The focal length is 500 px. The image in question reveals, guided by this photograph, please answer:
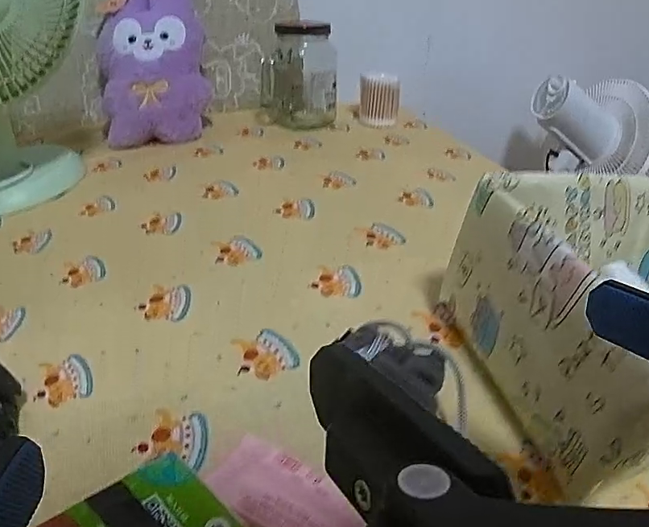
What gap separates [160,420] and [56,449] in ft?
0.187

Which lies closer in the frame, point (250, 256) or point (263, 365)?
point (263, 365)

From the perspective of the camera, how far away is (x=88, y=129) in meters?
0.627

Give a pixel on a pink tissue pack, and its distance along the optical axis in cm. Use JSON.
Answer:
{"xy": [288, 503], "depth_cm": 19.3}

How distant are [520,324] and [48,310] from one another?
0.297 meters

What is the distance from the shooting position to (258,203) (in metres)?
0.450

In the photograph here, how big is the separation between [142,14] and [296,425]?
545 millimetres

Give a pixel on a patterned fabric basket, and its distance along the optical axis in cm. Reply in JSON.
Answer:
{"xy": [530, 265], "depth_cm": 22.8}

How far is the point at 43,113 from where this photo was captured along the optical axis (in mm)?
603

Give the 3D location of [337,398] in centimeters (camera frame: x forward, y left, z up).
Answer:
(9.6, -0.3, -2.6)

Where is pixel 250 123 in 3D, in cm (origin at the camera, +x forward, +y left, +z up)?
(66.8, 9.8, 19.6)

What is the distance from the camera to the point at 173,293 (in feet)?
1.078

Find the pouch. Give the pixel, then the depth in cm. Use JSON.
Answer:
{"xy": [401, 358], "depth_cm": 23.8}

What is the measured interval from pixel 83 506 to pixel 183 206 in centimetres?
31.9

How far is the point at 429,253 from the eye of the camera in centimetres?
39.4

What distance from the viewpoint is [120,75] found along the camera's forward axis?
545 mm

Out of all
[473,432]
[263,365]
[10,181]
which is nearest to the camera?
[473,432]

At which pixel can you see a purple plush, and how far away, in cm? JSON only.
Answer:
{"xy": [151, 64], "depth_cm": 54.2}

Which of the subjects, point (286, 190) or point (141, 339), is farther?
point (286, 190)

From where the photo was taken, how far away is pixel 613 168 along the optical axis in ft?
2.473

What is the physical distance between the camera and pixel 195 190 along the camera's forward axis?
0.472 meters
